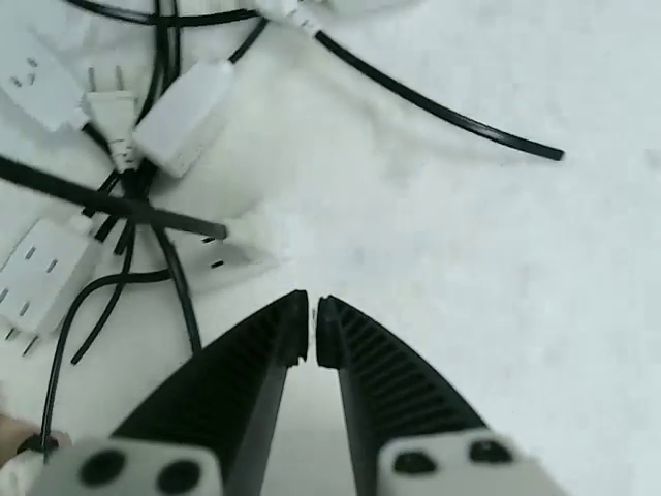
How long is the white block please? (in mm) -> About 59mm, I think.
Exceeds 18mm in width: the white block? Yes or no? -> yes
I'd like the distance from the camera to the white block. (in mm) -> Its depth is about 202mm.
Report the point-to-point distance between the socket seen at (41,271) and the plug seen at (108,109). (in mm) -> Roughly 82mm in a straight line.
